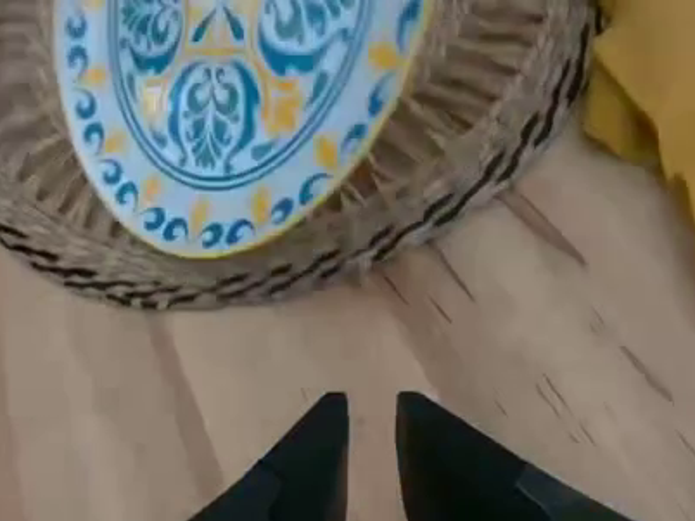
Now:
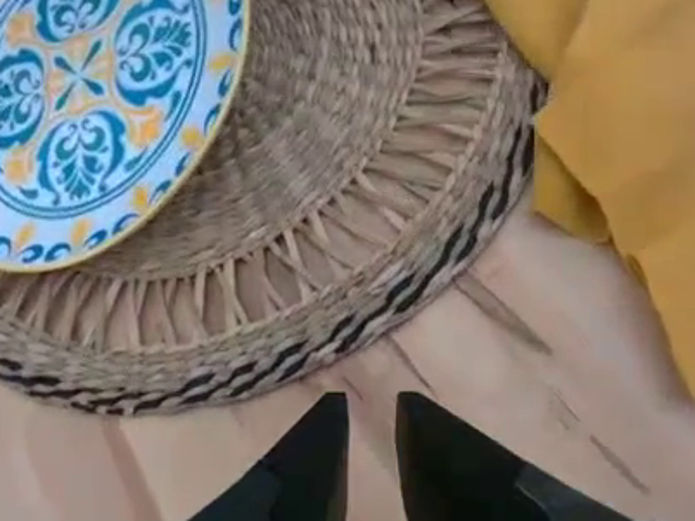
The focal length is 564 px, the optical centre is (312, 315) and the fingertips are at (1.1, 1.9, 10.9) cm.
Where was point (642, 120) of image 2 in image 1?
out of view
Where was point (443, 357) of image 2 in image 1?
[483, 265]
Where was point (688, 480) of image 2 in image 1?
out of view
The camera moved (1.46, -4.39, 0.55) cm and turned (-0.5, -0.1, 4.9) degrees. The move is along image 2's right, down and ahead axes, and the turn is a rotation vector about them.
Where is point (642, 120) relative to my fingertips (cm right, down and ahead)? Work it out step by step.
In image 1: out of view, so can't triangulate
Depth by eye: about 21.5 cm
Right of the camera = (x - centre x) * depth / focal length = (642 - 312) * 21.5 / 564 = 12.6 cm
Down from the camera = (y - centre y) * depth / focal length = (120 - 315) * 21.5 / 564 = -7.4 cm
From the fingertips = (right, down, depth) - fingertips = (12.6, -7.4, 21.5) - (1.1, 1.9, 10.9) = (11.5, -9.3, 10.6) cm
Between the fingers? no
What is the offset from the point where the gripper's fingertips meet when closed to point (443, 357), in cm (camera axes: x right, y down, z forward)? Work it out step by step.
In image 1: (483, 265)
Lens distortion: small
Corrected for the turn = (483, 265) rotated by (0.5, 0.1, -4.9) degrees = (479, 246)
Shift in y = 246 - 357 = -111 px
Pixels from centre = 246 - 315 = -69 px
Depth = (focal length * move down - pixels from centre * move ahead) / shift = (564 * (-4.39) - (-69) * 0.55) / (-111) = (-2475.96 - (-37.95)) / (-111) = -2438.01 / (-111) = 22.0 cm
Right of the camera = (x - centre x) * depth / focal length = (443 - 312) * 22.0 / 564 = 5.1 cm
Down from the camera = (y - centre y) * depth / focal length = (357 - 315) * 22.0 / 564 = 1.6 cm
From the fingertips = (right, down, depth) - fingertips = (5.1, 1.6, 22.0) - (1.1, 1.9, 10.9) = (4.0, -0.3, 11.1) cm
Between the fingers? no
